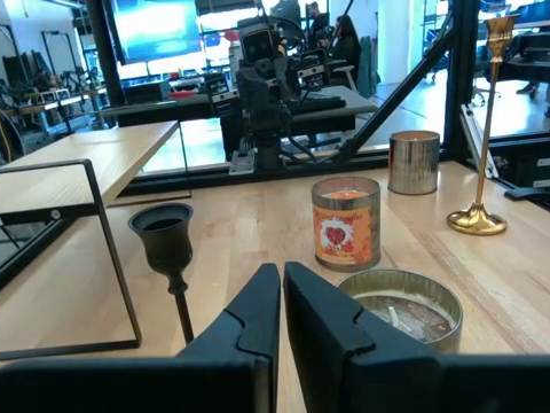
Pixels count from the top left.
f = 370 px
Measure how far the gold stem near (495, 63) sits above or below the gripper's centerline in the wrist view.
=> 7.0 centimeters up
What is the remaining forward travel for the fingers to reach the black candle stick holder near (159, 224)?
=> 8.4 centimeters
If we only count the gripper's forward direction, how far is the gold stem near (495, 63) from the fingertips?
=> 34.1 centimeters
